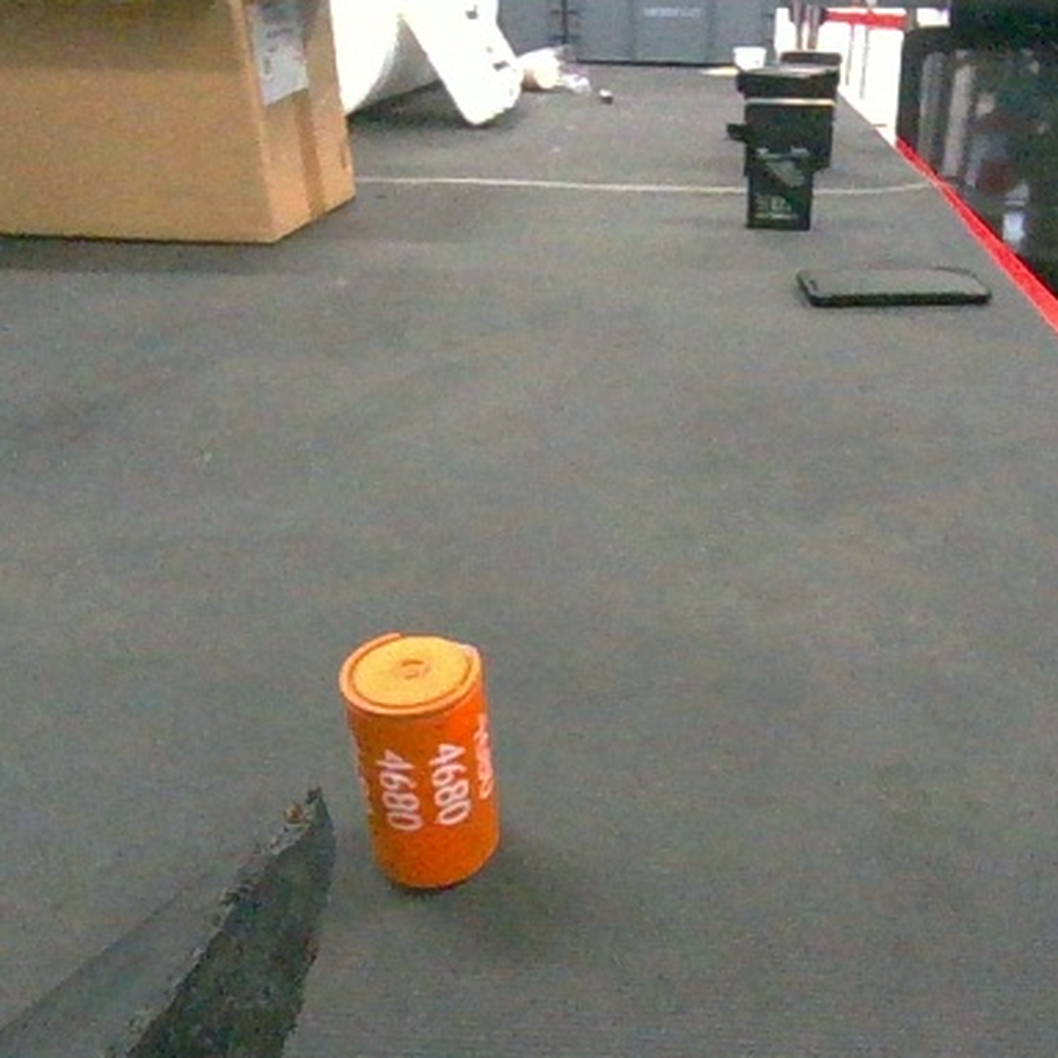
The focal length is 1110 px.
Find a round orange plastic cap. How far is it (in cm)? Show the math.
Pixel: (403, 673)
Endpoints: (343, 675), (475, 675)
Apparent size = 475 - 343 = 132 px
Real size ≈ 4.3 cm
Depth = focal length * real size / apparent size = 1110 * 4.3 / 132 = 36.2 cm
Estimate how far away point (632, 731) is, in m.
0.464
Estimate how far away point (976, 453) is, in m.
0.728
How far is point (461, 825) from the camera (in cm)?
37.7
